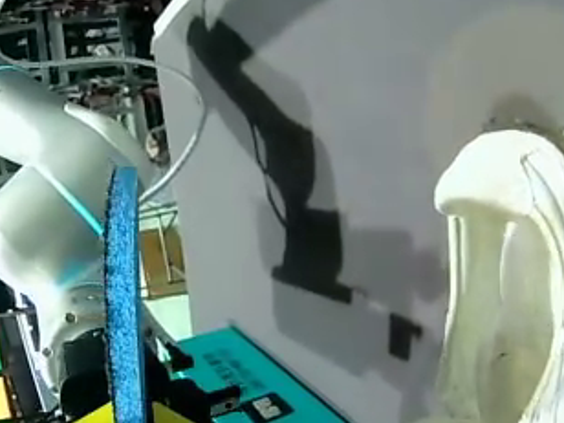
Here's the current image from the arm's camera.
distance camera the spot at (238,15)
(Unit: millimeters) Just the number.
504
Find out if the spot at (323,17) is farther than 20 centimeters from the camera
Yes
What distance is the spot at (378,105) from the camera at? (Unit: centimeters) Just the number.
34.0
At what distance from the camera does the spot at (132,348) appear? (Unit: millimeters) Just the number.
78
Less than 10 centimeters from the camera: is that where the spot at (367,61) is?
No
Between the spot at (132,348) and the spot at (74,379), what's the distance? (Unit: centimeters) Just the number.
13.9
